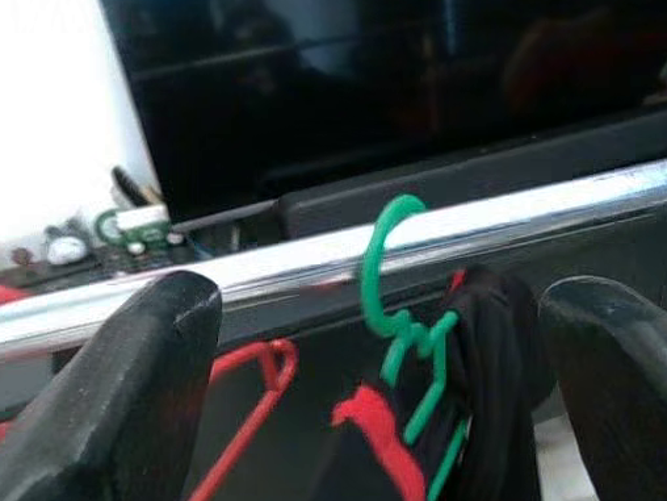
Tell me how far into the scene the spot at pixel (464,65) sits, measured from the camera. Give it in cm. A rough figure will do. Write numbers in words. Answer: eighty-four centimetres
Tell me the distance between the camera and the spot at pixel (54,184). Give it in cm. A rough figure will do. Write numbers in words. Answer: eighty-nine centimetres
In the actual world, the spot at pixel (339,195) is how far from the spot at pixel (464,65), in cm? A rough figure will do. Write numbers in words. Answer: thirty centimetres
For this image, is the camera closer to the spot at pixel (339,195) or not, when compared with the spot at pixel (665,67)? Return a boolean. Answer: true
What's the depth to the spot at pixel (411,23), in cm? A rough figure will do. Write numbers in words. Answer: eighty-one centimetres
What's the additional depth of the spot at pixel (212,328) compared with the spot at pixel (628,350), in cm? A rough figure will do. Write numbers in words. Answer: two centimetres
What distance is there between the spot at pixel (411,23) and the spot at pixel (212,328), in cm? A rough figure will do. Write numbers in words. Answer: eighty-one centimetres
